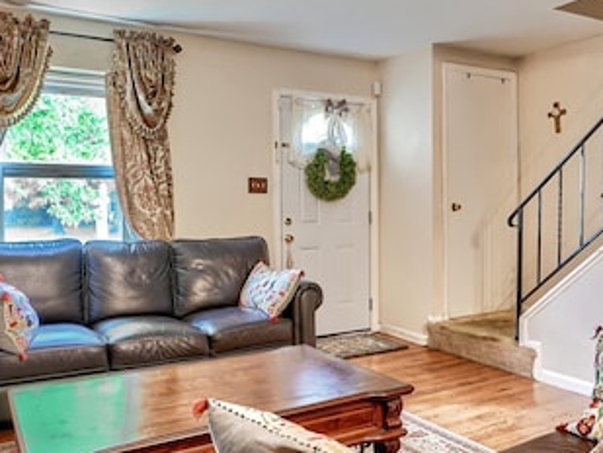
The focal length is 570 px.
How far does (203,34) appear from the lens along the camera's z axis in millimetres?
4134

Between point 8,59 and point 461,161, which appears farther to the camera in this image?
point 461,161

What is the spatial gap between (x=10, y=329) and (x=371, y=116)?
3.39 m

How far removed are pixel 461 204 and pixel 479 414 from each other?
199 centimetres

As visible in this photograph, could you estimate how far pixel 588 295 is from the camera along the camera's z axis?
11.4ft

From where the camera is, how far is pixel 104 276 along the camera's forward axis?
347 cm

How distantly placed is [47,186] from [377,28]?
2.54m

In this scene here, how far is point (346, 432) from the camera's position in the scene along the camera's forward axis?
203 centimetres

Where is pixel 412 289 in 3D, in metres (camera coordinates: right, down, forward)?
(0.92, 0.52, 4.73)

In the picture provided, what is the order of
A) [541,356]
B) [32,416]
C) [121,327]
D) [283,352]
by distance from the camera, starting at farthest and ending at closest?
[541,356]
[121,327]
[283,352]
[32,416]

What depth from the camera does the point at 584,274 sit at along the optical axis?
11.4ft

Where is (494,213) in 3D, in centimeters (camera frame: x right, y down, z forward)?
(167, -12, 489)

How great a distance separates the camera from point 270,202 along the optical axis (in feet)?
15.0

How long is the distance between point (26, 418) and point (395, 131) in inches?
148

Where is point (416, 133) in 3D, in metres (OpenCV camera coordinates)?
(0.95, -0.77, 4.64)

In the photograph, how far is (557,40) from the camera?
14.5ft

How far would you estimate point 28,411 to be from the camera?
1.93 m

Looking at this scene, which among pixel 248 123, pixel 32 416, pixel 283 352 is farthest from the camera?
pixel 248 123

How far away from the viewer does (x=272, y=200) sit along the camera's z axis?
4.56 metres

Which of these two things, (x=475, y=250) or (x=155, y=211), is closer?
(x=155, y=211)

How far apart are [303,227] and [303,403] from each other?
2821mm

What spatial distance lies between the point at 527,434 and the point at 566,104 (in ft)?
9.28
